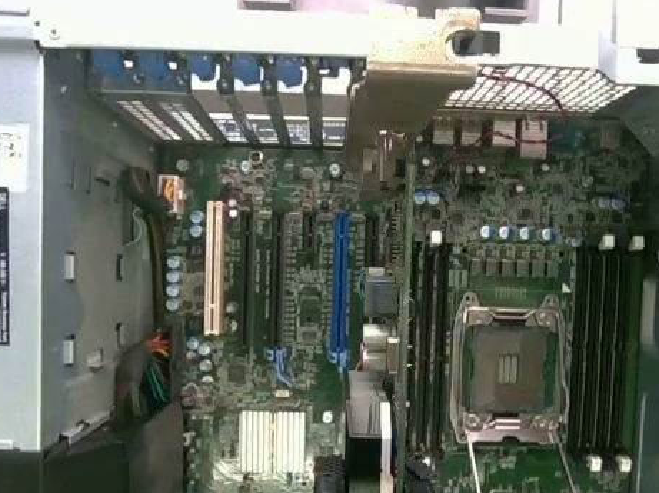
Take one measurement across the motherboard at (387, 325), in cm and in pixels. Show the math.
True size ≈ 31.5 cm
Edge pixels: (169, 318), (636, 333)
Apparent size = √((636 − 169)² + (333 − 318)²) = 467 px
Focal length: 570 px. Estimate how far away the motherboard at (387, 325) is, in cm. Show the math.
Depth = focal length × true size ÷ apparent size = 570 × 31.5 ÷ 467 = 38.4 cm
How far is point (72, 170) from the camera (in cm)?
25.3
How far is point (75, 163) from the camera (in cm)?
25.6
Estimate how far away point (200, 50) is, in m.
0.223
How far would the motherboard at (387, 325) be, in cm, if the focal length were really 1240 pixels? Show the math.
Depth = focal length × true size ÷ apparent size = 1240 × 31.5 ÷ 467 = 83.6 cm
